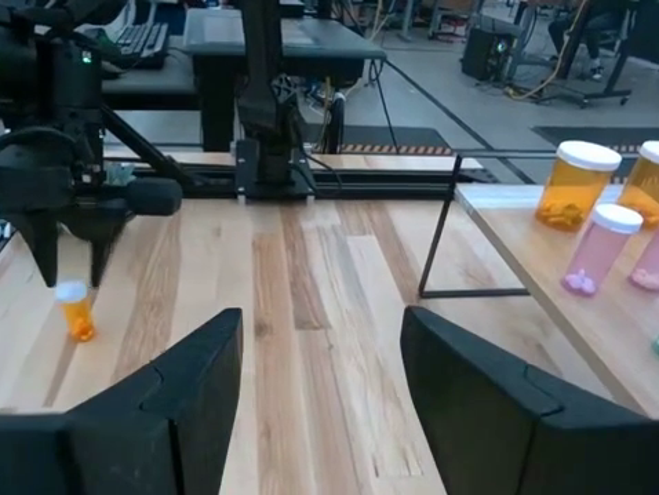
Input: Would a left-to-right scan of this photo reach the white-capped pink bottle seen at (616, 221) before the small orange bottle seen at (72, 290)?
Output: No.
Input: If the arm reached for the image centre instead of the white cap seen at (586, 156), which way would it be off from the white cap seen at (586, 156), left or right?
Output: Left.
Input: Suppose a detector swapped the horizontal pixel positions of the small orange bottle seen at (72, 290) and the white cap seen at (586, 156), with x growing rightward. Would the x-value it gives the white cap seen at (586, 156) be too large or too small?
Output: Too small.
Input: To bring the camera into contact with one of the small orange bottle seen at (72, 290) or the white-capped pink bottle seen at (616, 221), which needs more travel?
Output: The small orange bottle.
